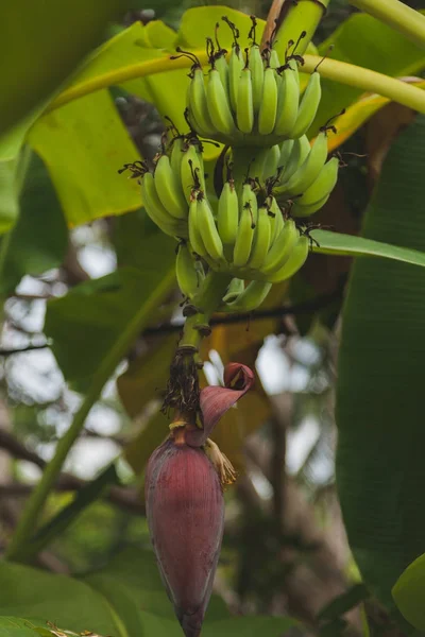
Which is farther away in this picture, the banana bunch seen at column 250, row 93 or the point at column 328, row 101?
The point at column 328, row 101 is further away.
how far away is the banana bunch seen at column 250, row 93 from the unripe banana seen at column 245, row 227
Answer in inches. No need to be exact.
That's roughly 8 inches.
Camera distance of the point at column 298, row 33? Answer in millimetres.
It's 1799 millimetres away.
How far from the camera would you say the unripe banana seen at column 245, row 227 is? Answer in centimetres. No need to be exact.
I'd estimate 165 centimetres.
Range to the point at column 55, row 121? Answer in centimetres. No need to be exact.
Depth: 235 centimetres.
